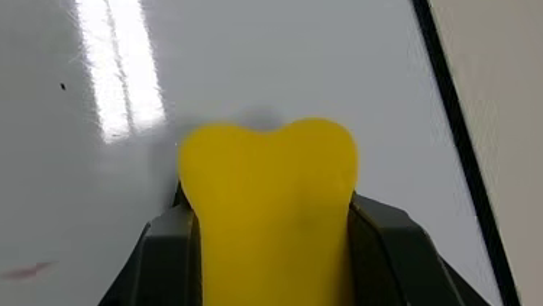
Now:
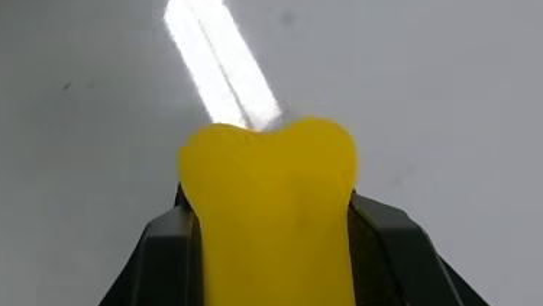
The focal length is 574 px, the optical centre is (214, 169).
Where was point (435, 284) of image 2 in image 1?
on the gripper
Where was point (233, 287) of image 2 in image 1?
moved
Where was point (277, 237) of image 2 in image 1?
moved
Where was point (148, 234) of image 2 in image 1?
on the gripper
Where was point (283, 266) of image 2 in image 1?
moved
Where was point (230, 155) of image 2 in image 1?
moved
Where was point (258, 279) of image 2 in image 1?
moved
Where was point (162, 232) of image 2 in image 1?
on the gripper
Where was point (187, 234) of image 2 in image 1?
on the gripper
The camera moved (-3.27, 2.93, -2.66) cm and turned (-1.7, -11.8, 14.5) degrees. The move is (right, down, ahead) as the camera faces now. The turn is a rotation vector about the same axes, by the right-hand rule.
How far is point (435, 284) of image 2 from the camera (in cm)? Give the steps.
In image 1: it moves with the camera, so can't triangulate
Depth by eye ≈ 7.0 cm
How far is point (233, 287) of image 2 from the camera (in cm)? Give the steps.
In image 1: it moved, so can't triangulate
Depth by eye ≈ 8.6 cm
